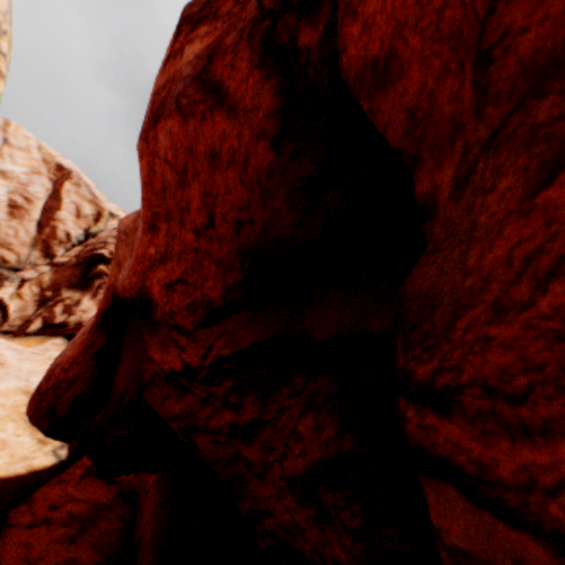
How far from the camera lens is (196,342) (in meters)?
7.12

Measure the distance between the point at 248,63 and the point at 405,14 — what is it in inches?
73.4

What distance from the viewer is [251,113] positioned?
453 centimetres

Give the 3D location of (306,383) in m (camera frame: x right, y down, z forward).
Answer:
(0.27, 1.16, 5.48)

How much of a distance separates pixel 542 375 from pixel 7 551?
17146 mm

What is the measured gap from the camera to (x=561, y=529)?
1.89m

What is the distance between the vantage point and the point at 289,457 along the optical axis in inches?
209

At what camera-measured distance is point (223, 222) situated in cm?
538

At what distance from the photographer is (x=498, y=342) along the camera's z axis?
216 cm

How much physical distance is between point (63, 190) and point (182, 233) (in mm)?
33719

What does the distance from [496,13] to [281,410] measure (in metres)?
4.41

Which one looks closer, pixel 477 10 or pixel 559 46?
pixel 559 46

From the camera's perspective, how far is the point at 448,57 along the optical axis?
9.49 ft

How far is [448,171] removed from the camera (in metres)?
3.11

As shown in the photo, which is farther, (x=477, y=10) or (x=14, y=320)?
(x=14, y=320)

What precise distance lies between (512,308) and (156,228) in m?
5.42

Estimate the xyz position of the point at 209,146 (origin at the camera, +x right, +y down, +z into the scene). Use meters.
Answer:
(-0.67, -1.19, 4.94)

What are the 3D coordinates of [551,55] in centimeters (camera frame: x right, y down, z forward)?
(118, -96, 237)

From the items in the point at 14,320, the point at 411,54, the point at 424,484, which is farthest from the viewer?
the point at 14,320

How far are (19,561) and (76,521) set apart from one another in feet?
6.04

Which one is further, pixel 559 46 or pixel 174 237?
pixel 174 237

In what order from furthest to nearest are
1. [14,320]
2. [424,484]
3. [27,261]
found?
[27,261] → [14,320] → [424,484]

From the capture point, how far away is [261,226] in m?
4.96
